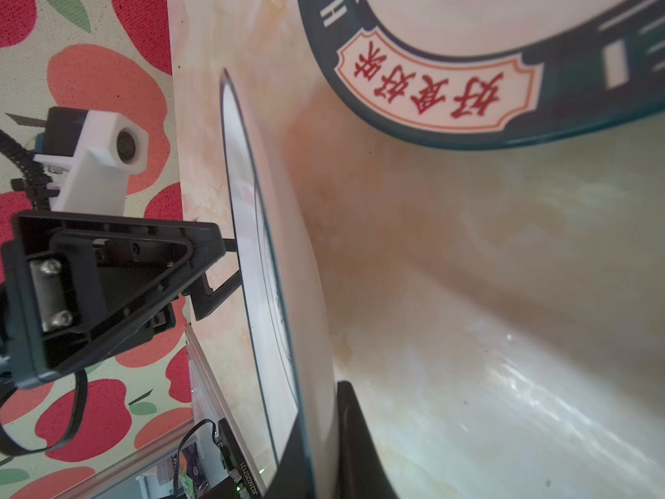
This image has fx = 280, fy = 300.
The spot at column 80, row 349 is how far from the camera (cm)?
Answer:
11.2
Depth estimate for the spot at column 587, row 340, please. (Unit: cm)
Answer:
8.3
Which is nearest the camera out of the spot at column 239, row 419 and the spot at column 540, row 97?
Answer:
spot at column 540, row 97
Need the closer of the spot at column 581, row 43 and the spot at column 186, row 349 to the camera.
Answer:
spot at column 581, row 43
How far do you reckon the spot at column 80, row 349 is from the spot at column 587, row 340 (cm)?
Answer:
17.9
Tell me how far into the scene the spot at column 20, row 297 sits, measured from the camera. (Unit: cm)
Answer:
10.6
how far is it the spot at column 540, row 97 to the spot at column 239, row 419
(Unit: cm)
Answer:
43.7
